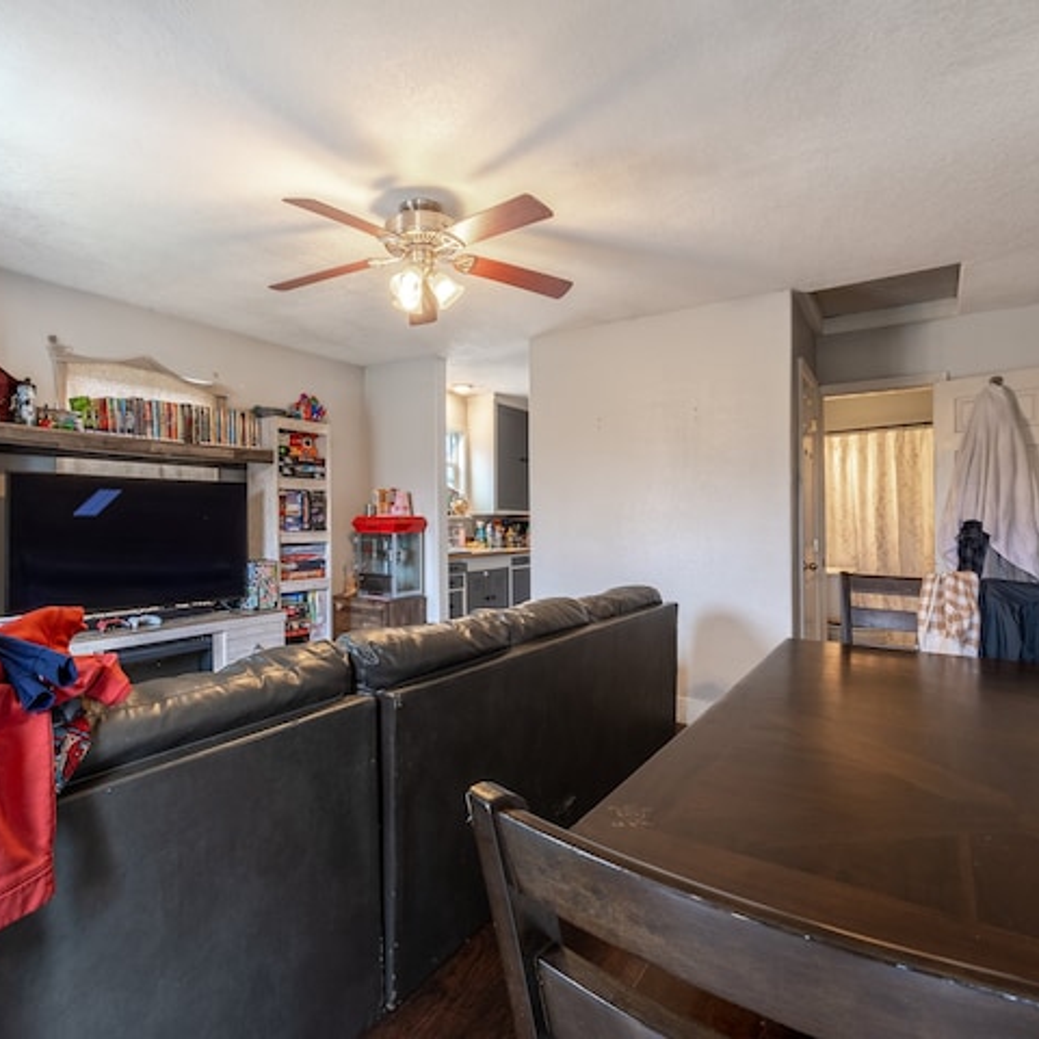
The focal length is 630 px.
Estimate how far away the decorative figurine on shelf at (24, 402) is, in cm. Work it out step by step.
Edge pixels: (23, 379), (25, 425)
True size ≈ 23.2 cm
Size in pixels = √((25 - 23)² + (425 - 379)²) = 46 px
Distance from the camera = focal length · true size / size in pixels = 630 · 23.2 / 46 = 317.7 cm
